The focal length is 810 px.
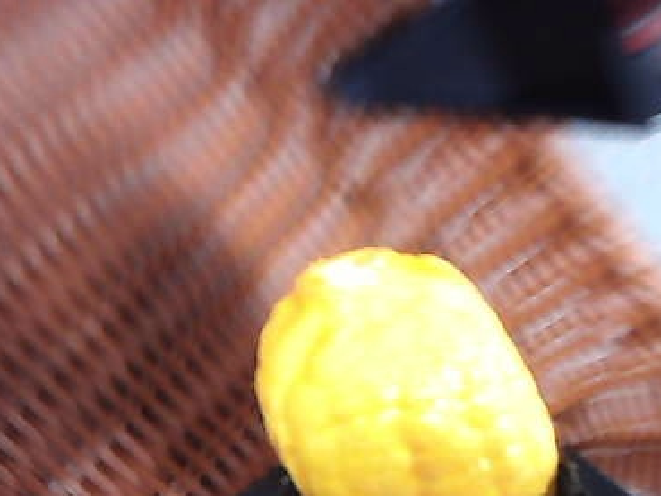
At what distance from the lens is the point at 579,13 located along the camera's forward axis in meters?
0.195

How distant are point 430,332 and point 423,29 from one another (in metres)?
0.117

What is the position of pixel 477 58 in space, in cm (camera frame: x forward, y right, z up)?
(21.0, 3.8, 4.9)

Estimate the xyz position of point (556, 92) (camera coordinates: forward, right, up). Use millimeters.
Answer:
(205, 57, 40)

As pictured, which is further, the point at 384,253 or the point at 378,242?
the point at 378,242

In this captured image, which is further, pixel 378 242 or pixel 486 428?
pixel 378 242

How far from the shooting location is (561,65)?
7.95 inches

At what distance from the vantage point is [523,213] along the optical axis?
0.820 feet

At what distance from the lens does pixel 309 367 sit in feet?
0.386

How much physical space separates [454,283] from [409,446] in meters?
0.030

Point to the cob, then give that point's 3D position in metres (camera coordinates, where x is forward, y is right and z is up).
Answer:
(412, 423), at (0.113, 0.011, -0.025)

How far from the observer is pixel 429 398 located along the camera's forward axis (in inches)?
4.46

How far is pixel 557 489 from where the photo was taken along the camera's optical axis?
0.127m

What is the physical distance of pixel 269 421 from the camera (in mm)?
124

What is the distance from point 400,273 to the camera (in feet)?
0.421
